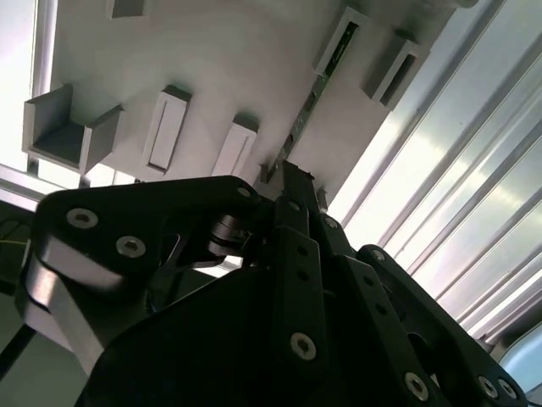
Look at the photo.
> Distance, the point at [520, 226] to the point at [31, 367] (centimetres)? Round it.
190 centimeters
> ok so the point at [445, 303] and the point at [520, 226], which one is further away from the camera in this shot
the point at [445, 303]
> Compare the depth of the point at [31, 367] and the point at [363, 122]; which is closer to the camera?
the point at [363, 122]
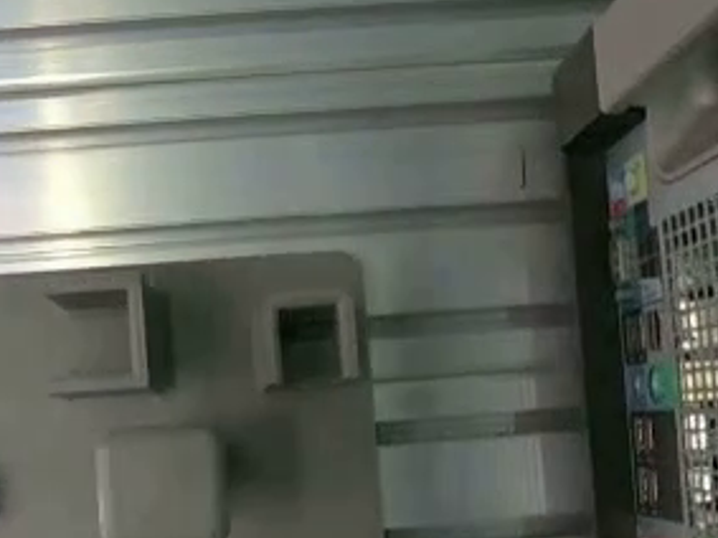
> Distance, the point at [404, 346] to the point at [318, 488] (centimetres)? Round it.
6 centimeters
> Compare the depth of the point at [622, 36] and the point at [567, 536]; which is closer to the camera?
the point at [622, 36]
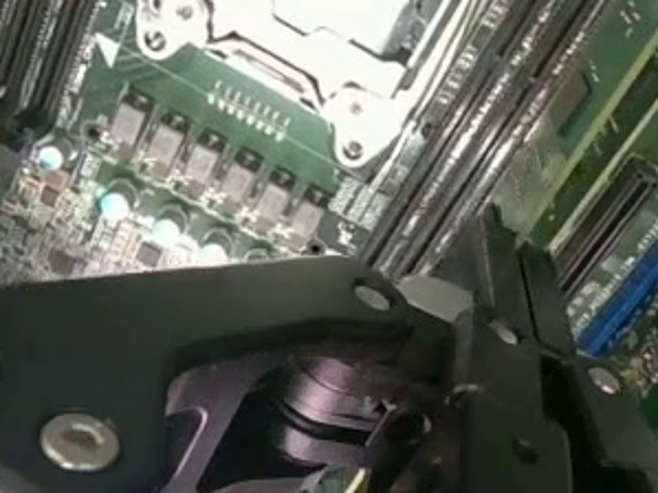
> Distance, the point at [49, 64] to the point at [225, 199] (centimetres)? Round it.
5 centimeters
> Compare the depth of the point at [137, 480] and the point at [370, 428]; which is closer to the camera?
the point at [137, 480]
